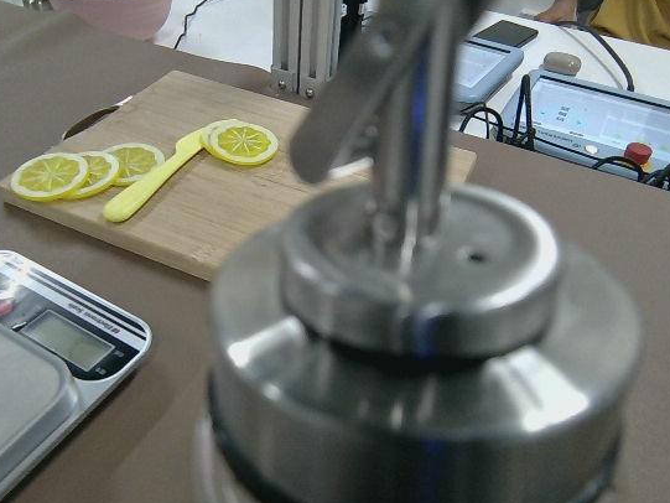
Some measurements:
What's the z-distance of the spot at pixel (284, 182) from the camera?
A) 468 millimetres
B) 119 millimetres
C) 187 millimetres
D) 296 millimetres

A)

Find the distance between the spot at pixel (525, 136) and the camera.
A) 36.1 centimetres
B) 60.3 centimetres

B)

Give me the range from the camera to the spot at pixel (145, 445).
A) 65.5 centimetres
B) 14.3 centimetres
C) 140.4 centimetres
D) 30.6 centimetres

D)

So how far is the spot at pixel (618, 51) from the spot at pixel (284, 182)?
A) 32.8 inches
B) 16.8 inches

A)

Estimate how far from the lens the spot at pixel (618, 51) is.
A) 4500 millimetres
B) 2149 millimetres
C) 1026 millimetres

C)

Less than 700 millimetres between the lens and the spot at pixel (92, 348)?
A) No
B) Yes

B)

